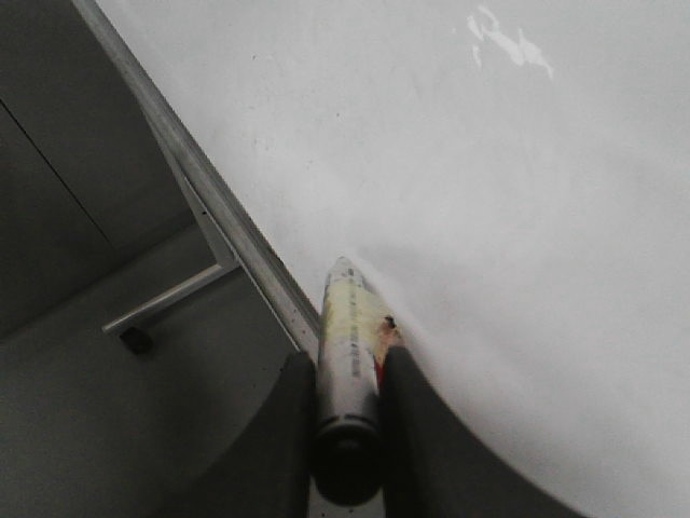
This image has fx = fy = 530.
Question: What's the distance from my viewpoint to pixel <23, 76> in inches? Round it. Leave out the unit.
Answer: 32

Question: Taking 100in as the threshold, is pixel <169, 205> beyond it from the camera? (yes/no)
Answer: No.

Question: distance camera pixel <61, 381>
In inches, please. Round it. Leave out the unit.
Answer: 47

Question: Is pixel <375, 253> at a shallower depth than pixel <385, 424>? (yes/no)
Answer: No.

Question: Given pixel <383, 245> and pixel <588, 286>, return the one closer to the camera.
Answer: pixel <588, 286>

